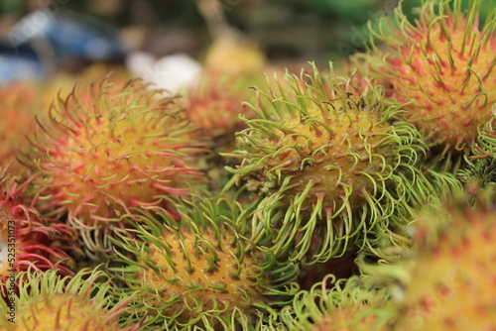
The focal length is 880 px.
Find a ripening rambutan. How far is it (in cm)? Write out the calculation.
Location: (323, 165)
Edge pixels: (292, 258), (353, 81)
Apparent span = sqrt((353 - 292)**2 + (258 - 81)**2) = 187 px
True span ~ 5.3 cm
Depth = focal length * true span / apparent span = 880 * 5.3 / 187 = 24.9 cm
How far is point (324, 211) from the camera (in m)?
0.249
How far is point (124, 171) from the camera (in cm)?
26.5
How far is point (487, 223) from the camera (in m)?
0.200
